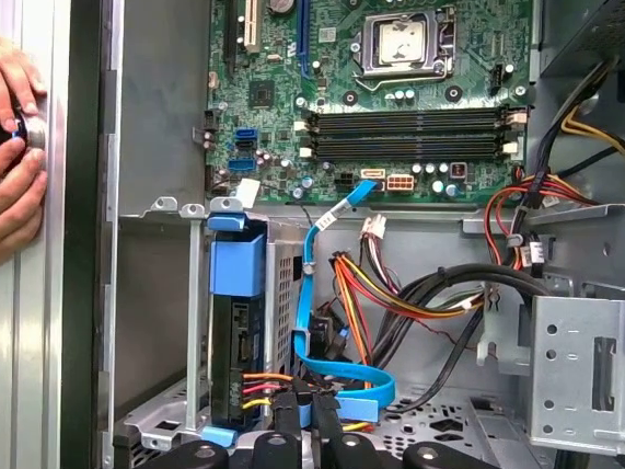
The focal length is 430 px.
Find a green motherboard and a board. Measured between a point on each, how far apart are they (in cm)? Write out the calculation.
Green motherboard: pixel (390, 80), depth ~ 32.8 cm
Board: pixel (492, 6), depth ~ 31.0 cm
Gap across the image ~ 8.5 cm
Depth gap = 32.8 - 31.0 = 1.8 cm
Straight-line distance = sqrt(gap across the image**2 + depth gap**2) = sqrt(8.5**2 + 1.8**2) = 8.7 cm
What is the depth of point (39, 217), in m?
0.435
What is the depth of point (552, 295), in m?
0.216
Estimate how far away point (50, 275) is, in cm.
43.6
